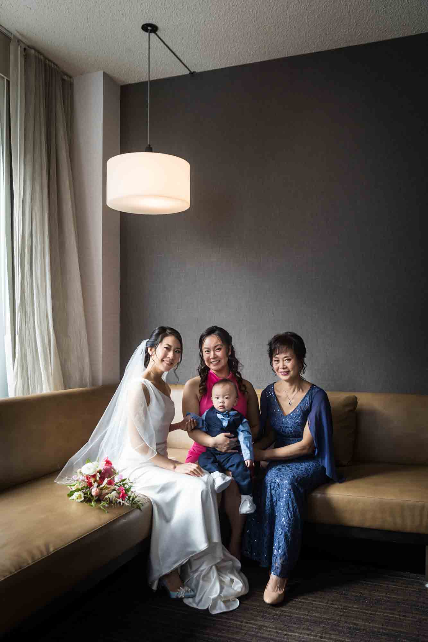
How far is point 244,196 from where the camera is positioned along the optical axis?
12.5 ft

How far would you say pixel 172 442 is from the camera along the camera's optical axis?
3.62 metres

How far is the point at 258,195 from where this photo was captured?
3777 mm

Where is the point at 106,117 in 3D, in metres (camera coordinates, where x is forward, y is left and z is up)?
(3.93, 0.78, 1.48)

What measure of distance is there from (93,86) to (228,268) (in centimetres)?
164

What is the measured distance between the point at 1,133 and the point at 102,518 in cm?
239

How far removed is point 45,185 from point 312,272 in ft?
6.09

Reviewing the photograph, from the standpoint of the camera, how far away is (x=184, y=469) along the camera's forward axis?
2.72 meters

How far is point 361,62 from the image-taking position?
3.54 meters

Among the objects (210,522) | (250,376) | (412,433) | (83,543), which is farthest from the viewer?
(250,376)

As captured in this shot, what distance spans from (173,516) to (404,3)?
3067 mm

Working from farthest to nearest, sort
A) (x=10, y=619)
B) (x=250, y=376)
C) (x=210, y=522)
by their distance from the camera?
(x=250, y=376)
(x=210, y=522)
(x=10, y=619)

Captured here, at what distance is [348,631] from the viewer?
2.24m

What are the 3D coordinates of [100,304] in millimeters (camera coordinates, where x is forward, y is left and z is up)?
(3865, 809, 121)

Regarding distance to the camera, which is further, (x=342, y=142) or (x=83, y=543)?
(x=342, y=142)

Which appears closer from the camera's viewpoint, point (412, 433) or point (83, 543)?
point (83, 543)

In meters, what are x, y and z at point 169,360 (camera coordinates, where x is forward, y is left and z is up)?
(2.98, 0.25, -0.22)

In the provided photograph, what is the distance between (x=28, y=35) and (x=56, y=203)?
1.04 m

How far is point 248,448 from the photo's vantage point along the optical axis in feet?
9.18

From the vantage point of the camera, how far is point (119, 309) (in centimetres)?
411

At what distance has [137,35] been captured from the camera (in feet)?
11.2

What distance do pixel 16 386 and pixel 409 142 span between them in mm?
2882

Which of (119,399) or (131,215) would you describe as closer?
(119,399)
